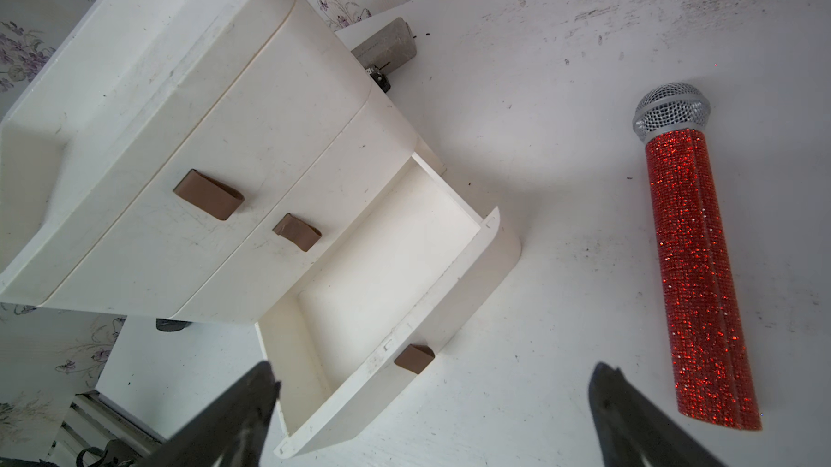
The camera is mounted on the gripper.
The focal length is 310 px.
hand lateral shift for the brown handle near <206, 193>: 15.4 centimeters left
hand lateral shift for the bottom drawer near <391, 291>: 4.1 centimeters left
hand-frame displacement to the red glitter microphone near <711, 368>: 17.3 centimeters right / 8.0 centimeters down / 6.6 centimeters forward
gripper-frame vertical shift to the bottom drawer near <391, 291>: 14.8 centimeters down
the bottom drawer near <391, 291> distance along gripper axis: 20.7 centimeters
